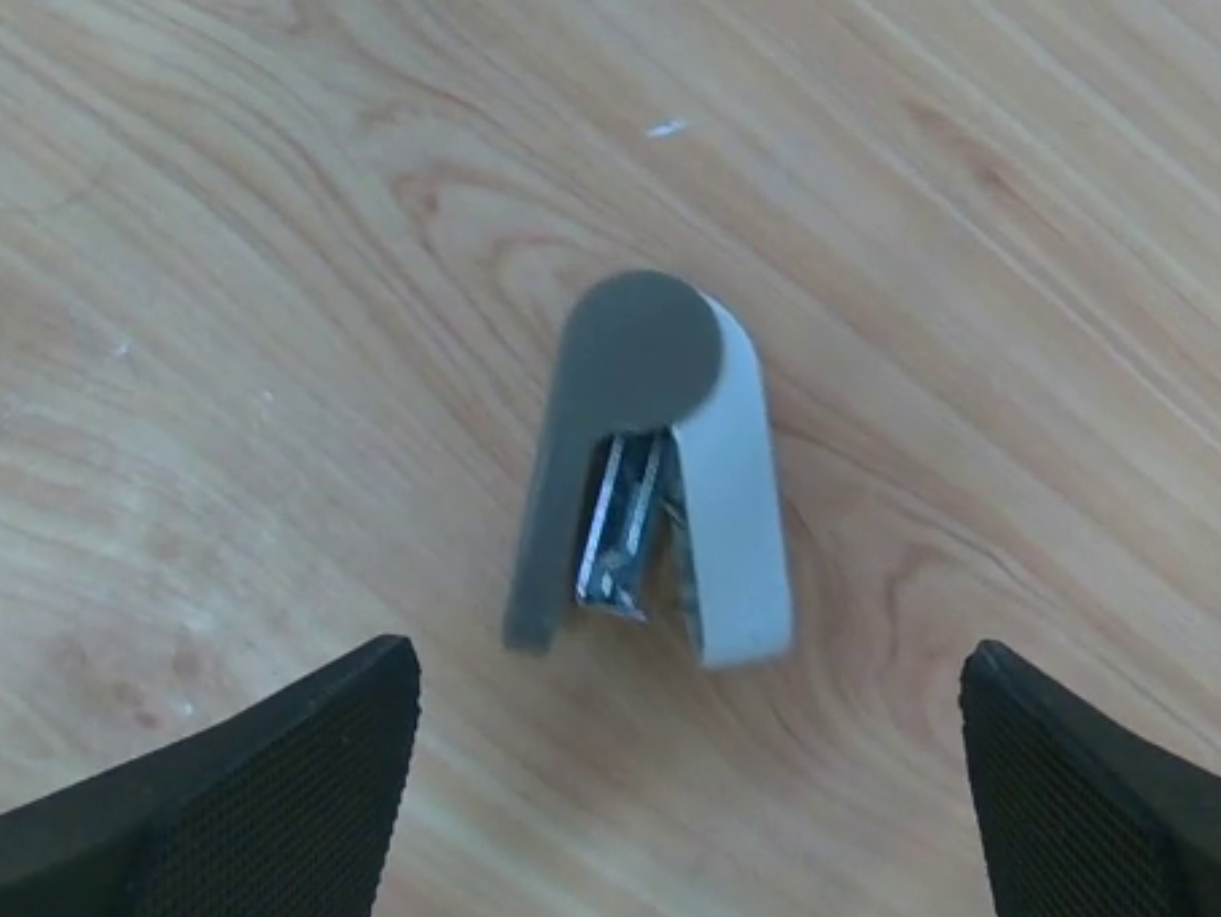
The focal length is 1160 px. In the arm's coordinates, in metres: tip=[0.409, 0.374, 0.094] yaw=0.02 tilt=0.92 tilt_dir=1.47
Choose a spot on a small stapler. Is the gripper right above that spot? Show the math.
Small stapler: at (660, 439)
Where the gripper would land: (644, 632)
Gap right in the image ≈ 0.001 m
Gap up in the image ≈ 0.034 m
Image right, in the arm's axes = (cos(yaw), sin(yaw)) = (cos(0.02), sin(0.02)) = (1.000, 0.020)
Image up, in the arm's axes = (-sin(yaw), cos(yaw)) = (-0.020, 1.000)
Move = gap right × image right + gap up × image up = 0.001 × (1.000, 0.020) + 0.034 × (-0.020, 1.000) = (0.000, 0.034) m
Target = tip + move = (0.409, 0.374) + (0.000, 0.034) = (0.409, 0.408) m
Length of the move = √(0.000² + 0.034²) = 0.034 m
Lined up (within 0.02 m)? 0.034 ≥ 0.02, so no
